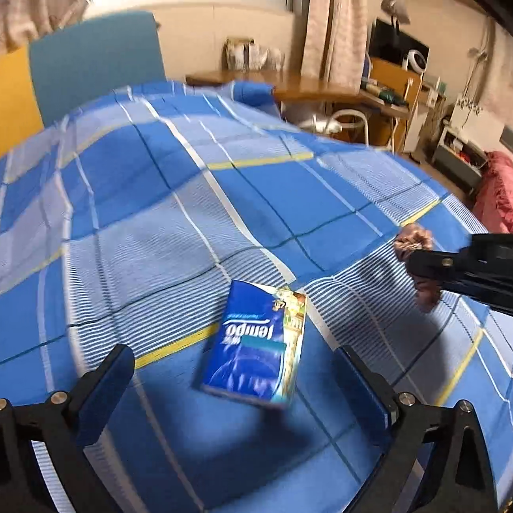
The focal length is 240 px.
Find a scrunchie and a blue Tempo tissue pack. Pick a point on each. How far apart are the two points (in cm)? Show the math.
Scrunchie: pixel (412, 241), depth ≈ 15.5 cm
Blue Tempo tissue pack: pixel (254, 347), depth ≈ 13.5 cm
Difference in the image plane ≈ 15.0 cm
Depth difference = 15.5 − 13.5 = 2.0 cm
Total distance = √(difference in the image plane² + depth difference²) = √(15.0² + 2.0²) = 15.1 cm
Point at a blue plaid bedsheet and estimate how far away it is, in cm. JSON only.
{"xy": [156, 197], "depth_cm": 24.6}
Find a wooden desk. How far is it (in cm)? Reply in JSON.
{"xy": [294, 85], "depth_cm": 59.7}
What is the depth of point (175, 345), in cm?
16.2
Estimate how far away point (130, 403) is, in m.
0.137
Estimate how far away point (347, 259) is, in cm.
20.6
